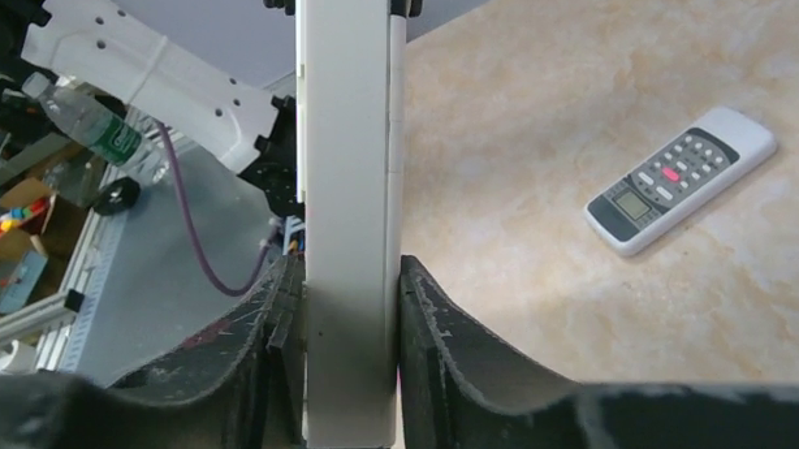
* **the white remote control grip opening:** 53 millimeters
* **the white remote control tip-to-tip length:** 134 millimeters
